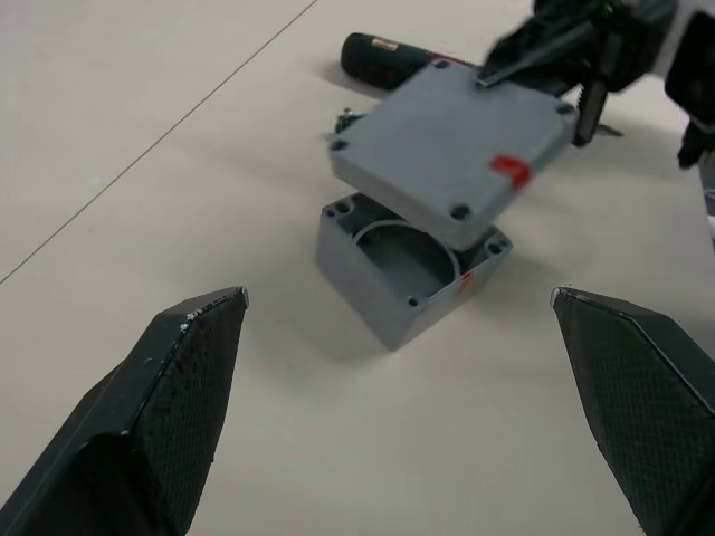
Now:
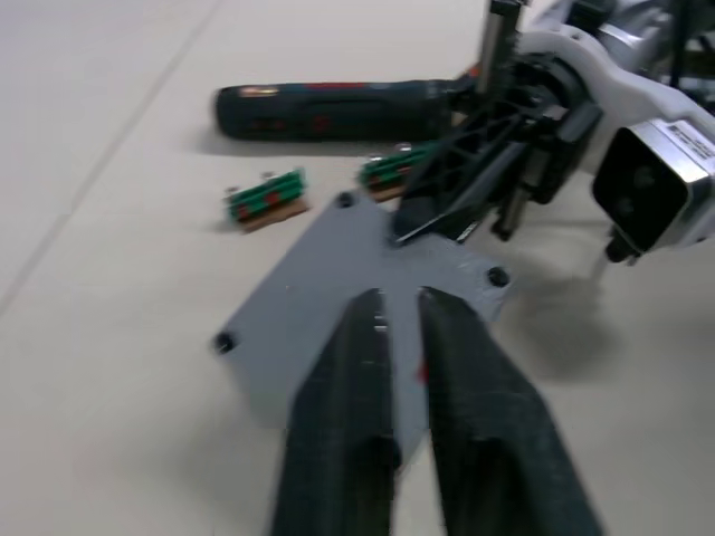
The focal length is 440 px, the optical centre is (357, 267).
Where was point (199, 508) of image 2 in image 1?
[277, 309]
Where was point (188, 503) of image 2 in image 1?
[270, 304]
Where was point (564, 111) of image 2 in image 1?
moved
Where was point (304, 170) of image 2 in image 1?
hidden
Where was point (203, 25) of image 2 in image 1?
out of view
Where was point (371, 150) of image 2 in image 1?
hidden
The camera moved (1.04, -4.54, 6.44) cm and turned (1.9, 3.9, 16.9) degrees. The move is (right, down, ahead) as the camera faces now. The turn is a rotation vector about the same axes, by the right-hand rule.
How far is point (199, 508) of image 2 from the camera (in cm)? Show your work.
In image 1: (277, 309)
Lens distortion: small
Without the rotation = (277, 309) rotated by (-1.9, -3.9, -16.9) degrees = (264, 351)
Shift in y = 351 − 508 = -157 px
Pixels from centre = 351 − 267 = 84 px
Depth = (focal length × move down − pixels from centre × move ahead) / shift = (440 × (-4.54) − 84 × 6.44) / (-157) = (-1997.6 − 540.96) / (-157) = -2538.56 / (-157) = 16.2 cm
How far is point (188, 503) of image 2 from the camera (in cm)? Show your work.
In image 1: (270, 304)
Lens distortion: small
Without the rotation = (270, 304) rotated by (-1.9, -3.9, -16.9) degrees = (255, 348)
Shift in y = 348 − 503 = -155 px
Pixels from centre = 348 − 267 = 81 px
Depth = (focal length × move down − pixels from centre × move ahead) / shift = (440 × (-4.54) − 81 × 6.44) / (-155) = (-1997.6 − 521.64) / (-155) = -2519.24 / (-155) = 16.3 cm
